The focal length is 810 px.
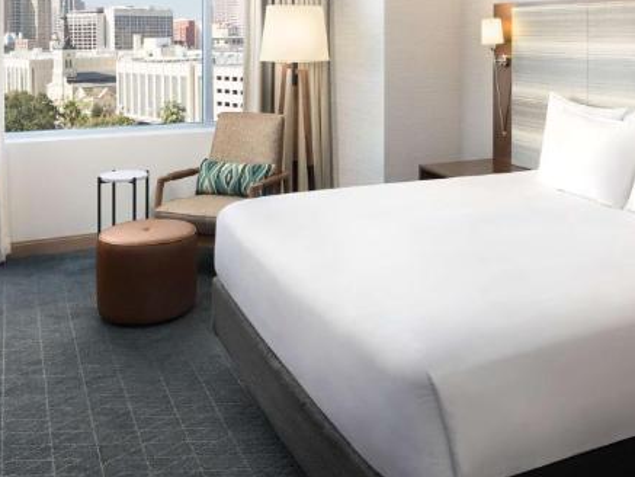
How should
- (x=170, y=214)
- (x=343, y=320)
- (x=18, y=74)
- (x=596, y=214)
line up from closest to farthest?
1. (x=343, y=320)
2. (x=596, y=214)
3. (x=170, y=214)
4. (x=18, y=74)

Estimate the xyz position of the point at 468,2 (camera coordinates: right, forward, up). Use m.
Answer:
(1.02, 5.34, 1.60)

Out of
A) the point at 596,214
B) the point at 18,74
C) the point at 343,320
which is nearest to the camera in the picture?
the point at 343,320

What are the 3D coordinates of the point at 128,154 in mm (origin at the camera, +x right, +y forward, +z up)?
(-1332, 5877, 606)

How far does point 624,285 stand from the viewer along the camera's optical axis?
7.71ft

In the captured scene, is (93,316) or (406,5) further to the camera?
(406,5)

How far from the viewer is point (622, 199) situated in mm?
3476

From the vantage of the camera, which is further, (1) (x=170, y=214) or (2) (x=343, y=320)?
(1) (x=170, y=214)

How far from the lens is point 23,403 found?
338 centimetres

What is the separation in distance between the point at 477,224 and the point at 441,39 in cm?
257

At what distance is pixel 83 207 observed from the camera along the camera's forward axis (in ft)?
19.1

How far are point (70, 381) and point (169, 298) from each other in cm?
77

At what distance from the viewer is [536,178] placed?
4.14 metres

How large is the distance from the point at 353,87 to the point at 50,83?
2.16 meters

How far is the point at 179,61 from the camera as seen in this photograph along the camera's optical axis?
245 inches

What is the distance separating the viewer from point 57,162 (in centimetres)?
569

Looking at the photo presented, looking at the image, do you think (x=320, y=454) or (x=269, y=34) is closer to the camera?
(x=320, y=454)

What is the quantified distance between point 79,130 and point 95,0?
3.08 feet

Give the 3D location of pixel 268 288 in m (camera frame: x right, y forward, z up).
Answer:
(-0.16, 2.83, -0.16)

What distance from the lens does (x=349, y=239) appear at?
2998 mm

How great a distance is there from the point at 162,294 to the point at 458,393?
2526 mm

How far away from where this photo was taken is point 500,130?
199 inches

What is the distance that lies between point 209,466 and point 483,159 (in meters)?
3.19
